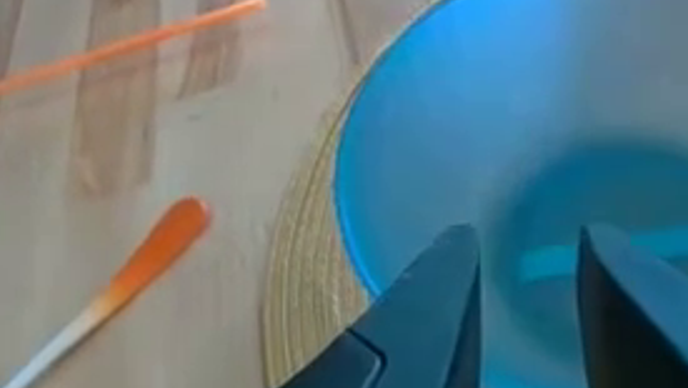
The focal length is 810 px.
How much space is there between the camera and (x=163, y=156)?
385 millimetres

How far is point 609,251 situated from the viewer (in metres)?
0.092

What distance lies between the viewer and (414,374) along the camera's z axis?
2.67 inches

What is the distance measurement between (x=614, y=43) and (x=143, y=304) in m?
0.209

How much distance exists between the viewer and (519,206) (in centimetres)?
30.2

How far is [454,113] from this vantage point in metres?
0.291

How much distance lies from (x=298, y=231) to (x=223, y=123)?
0.260 feet

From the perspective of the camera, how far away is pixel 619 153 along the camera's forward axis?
30.3 centimetres

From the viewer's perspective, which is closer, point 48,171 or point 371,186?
point 371,186

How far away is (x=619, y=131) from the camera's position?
0.995 ft

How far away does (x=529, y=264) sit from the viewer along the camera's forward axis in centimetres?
28.9

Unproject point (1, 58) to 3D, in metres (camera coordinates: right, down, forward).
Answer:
(-0.185, -0.075, 0.473)

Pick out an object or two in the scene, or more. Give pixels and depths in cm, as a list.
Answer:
- blue bowl (634,186): 29.4 cm

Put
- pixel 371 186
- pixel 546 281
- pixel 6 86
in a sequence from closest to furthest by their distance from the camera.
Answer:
pixel 371 186 < pixel 546 281 < pixel 6 86

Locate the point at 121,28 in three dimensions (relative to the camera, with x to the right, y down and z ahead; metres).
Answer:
(-0.118, -0.090, 0.456)

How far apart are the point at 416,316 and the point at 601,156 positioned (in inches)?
9.69

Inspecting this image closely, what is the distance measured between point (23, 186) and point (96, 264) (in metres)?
0.071
